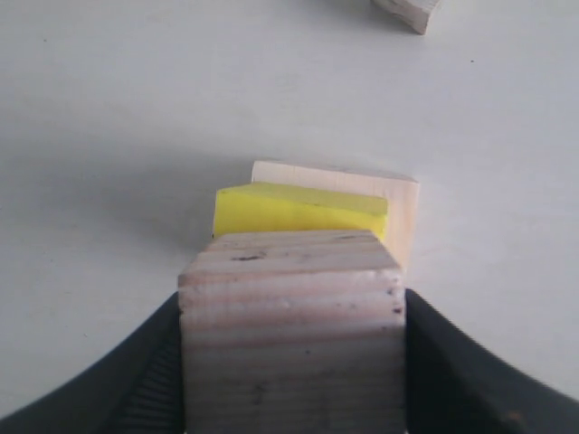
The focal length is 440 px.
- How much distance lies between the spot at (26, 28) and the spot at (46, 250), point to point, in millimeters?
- 164 millimeters
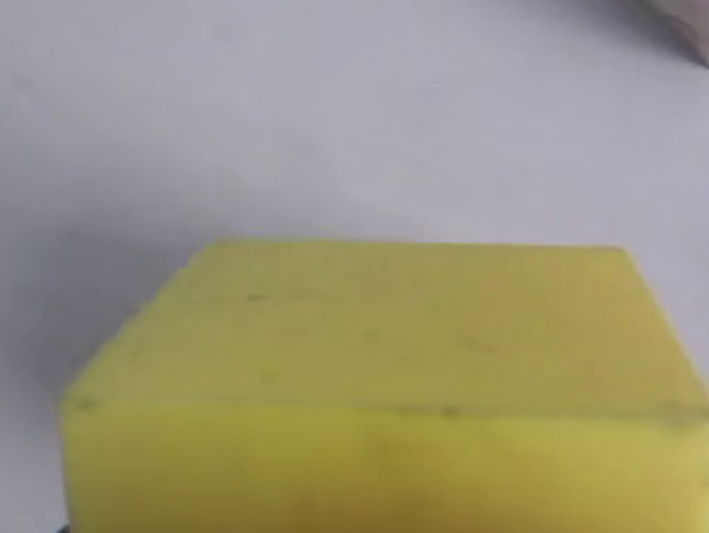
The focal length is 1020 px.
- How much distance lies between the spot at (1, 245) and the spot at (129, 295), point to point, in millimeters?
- 46 millimeters
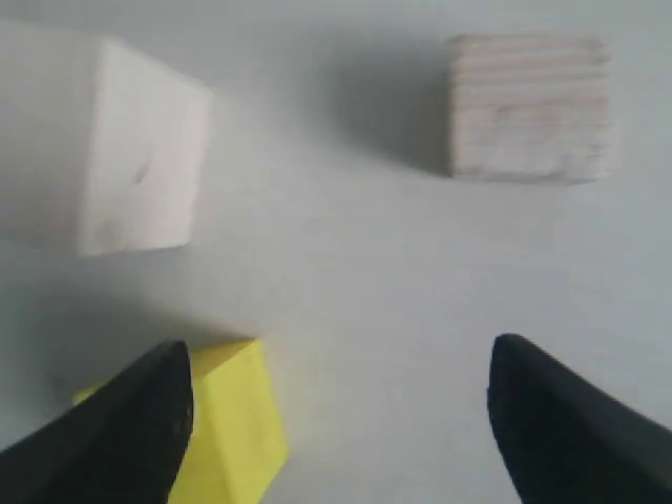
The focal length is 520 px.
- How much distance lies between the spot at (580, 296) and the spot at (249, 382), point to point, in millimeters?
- 148 millimeters
